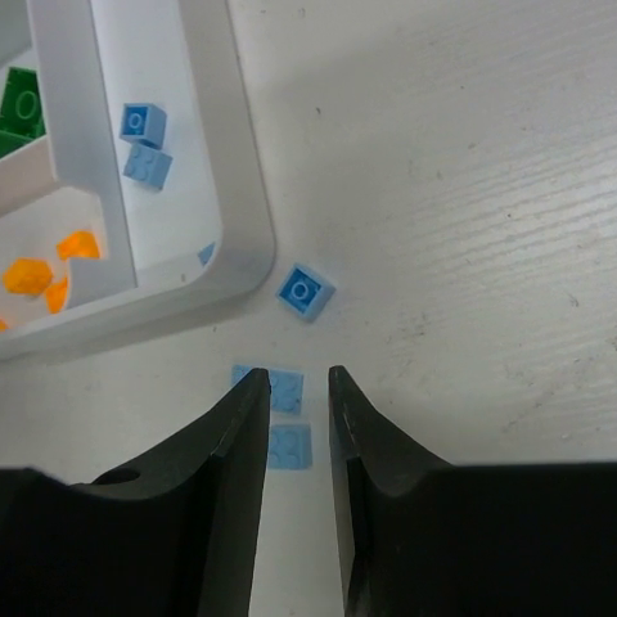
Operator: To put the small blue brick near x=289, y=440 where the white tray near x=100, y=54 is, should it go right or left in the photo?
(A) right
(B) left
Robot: B
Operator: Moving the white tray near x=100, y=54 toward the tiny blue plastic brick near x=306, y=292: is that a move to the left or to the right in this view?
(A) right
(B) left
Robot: A
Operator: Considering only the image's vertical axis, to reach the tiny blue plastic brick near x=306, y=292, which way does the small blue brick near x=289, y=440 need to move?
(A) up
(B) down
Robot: A
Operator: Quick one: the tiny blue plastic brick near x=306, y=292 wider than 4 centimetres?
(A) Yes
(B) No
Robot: B
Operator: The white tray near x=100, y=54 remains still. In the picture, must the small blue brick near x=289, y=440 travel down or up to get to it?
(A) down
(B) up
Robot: B
